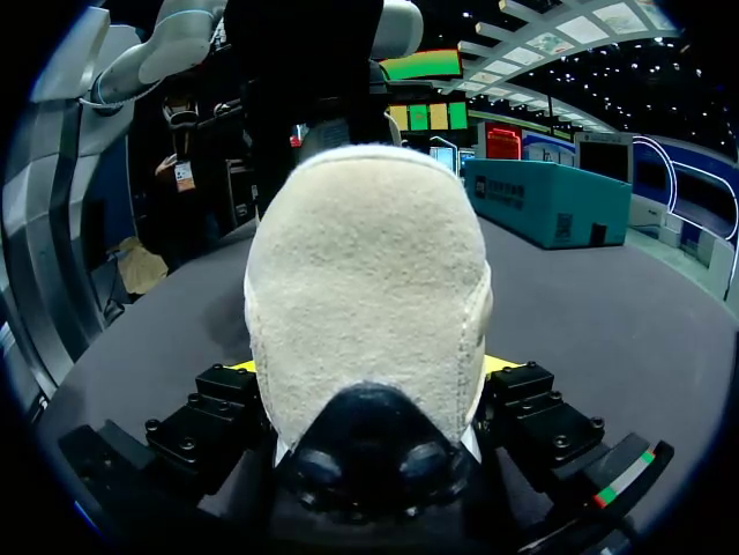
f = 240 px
> Does the spot at 221,380 appear deeper in the image than the spot at 527,190?
nope
> Quick check: how far is the spot at 535,120 from the spot at 527,190?
roughly 304.9 inches
> What distance is the spot at 535,120 from the camera at?
roughly 202.2 inches
> Give me the difference in range between the spot at 538,115 and the spot at 303,298, the first being farther.
roughly 196.5 inches
> What's the 3D distance the spot at 394,353 to the spot at 547,402?
roughly 2.3 inches
> The spot at 547,402 is how far from the camera?
roughly 2.2 inches
> How far does the spot at 394,353 lie from the point of view of this shot?
roughly 2.2 inches
